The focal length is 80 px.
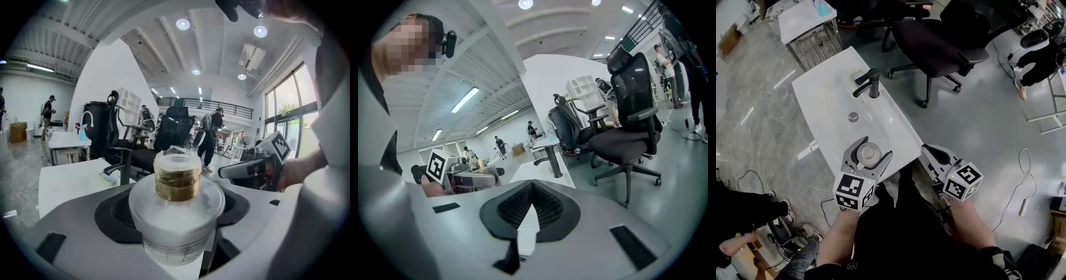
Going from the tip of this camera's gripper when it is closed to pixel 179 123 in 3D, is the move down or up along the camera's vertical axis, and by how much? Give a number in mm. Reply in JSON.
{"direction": "up", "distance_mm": 287}

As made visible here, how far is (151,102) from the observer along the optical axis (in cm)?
399.8

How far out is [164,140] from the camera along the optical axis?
1144mm

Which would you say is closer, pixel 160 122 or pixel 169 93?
pixel 160 122

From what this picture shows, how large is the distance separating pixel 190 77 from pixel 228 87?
9.419 feet

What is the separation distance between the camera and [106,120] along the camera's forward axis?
3.529 feet

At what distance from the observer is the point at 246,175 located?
0.12m

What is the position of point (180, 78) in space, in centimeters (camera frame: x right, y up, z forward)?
(47.4, 475.7, 540.1)

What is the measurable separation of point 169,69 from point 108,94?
5.58 m

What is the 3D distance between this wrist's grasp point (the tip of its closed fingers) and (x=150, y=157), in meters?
0.75

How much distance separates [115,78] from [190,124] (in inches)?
112.66

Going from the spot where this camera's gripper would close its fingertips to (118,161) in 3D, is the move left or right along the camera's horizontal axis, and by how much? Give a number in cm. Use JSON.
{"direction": "left", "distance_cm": 96.3}

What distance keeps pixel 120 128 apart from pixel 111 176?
1.38 m

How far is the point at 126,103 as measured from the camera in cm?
251.8

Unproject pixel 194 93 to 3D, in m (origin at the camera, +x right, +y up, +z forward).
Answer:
(1.531, 3.527, 5.597)

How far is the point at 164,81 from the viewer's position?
575.8cm

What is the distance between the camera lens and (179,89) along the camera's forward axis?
226.44 inches

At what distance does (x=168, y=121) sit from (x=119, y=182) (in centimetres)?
100.1

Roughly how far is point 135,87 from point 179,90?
156.86 inches

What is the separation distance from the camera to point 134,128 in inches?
38.75

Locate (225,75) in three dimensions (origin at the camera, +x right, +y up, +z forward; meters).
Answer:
(3.563, 4.538, 4.241)

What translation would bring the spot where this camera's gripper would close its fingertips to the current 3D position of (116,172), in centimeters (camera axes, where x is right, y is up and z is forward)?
(-32.5, -12.2, 27.2)

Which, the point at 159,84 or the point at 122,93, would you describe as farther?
the point at 159,84

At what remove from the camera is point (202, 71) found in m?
4.73

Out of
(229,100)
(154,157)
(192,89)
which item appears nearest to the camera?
(154,157)

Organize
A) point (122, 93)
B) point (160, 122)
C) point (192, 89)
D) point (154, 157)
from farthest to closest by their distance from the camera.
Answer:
1. point (192, 89)
2. point (122, 93)
3. point (160, 122)
4. point (154, 157)
